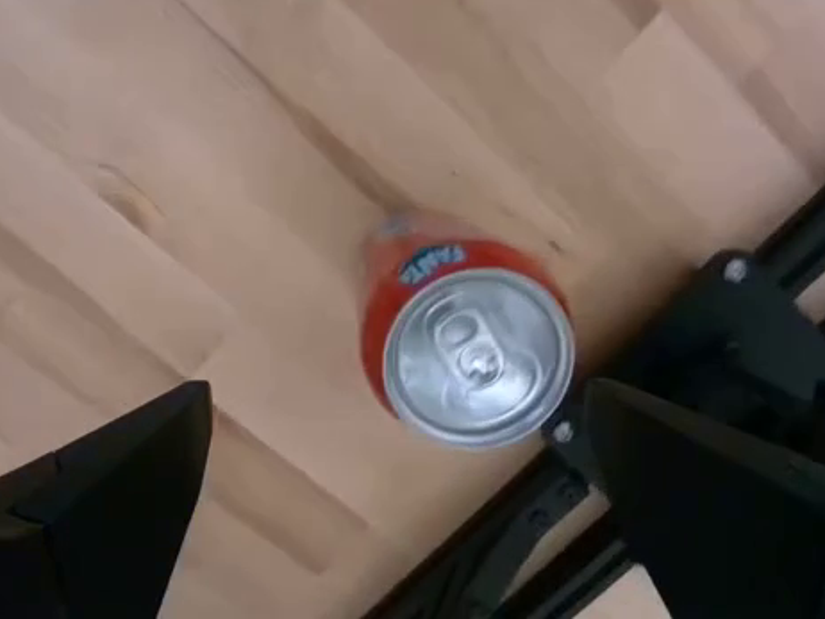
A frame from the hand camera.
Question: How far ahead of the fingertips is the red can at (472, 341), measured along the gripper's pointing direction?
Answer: 5 centimeters

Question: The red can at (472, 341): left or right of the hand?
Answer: right

